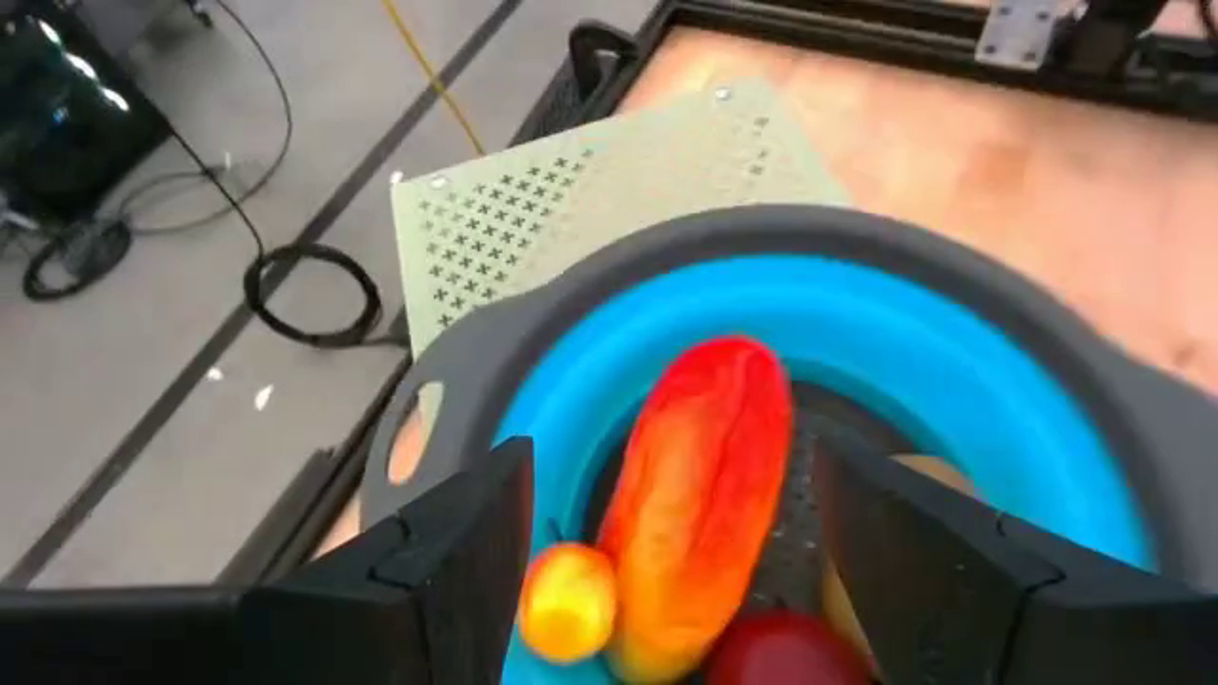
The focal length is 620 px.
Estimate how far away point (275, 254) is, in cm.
143.6
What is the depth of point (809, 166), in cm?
32.5
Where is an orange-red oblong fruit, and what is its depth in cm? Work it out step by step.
Pixel: (687, 522)
Endpoints: (618, 487), (766, 536)
Size in the image = √((766 - 618)² + (536 - 487)²) = 156 px
Physical size ≈ 4.8 cm
Depth = focal length · physical size / size in the image = 620 · 4.8 / 156 = 19.1 cm
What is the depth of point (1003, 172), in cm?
48.8
